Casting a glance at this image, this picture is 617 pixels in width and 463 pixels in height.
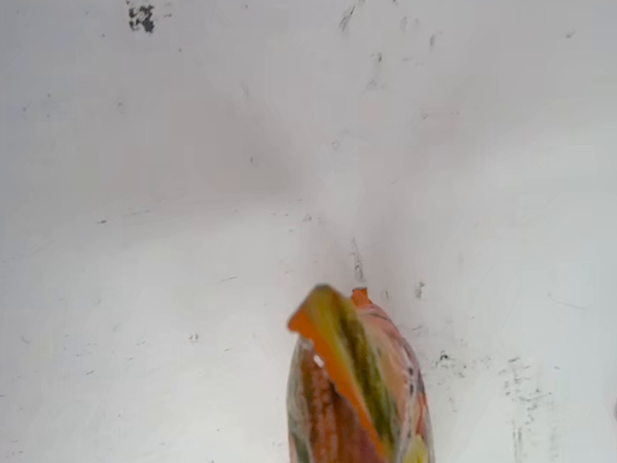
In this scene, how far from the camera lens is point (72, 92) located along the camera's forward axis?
0.797ft

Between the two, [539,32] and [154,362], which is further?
[539,32]

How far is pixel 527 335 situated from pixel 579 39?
150mm

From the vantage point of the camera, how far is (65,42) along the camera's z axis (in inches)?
9.68

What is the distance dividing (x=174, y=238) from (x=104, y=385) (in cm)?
6.9

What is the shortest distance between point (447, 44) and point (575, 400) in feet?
0.60

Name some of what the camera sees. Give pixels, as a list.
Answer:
- bag [362, 444]

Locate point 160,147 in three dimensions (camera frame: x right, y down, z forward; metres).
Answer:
(-0.066, -0.034, 0.242)

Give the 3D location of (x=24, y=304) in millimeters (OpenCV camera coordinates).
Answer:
(-123, 32, 228)

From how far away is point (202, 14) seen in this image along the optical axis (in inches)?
9.91

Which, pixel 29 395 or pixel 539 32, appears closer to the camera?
pixel 29 395

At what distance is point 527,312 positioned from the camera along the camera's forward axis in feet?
0.79

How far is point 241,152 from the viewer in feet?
0.80

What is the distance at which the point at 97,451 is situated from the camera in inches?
8.63

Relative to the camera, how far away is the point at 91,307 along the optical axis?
0.23 m

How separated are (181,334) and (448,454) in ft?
0.46

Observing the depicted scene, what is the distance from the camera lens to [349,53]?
9.99 inches
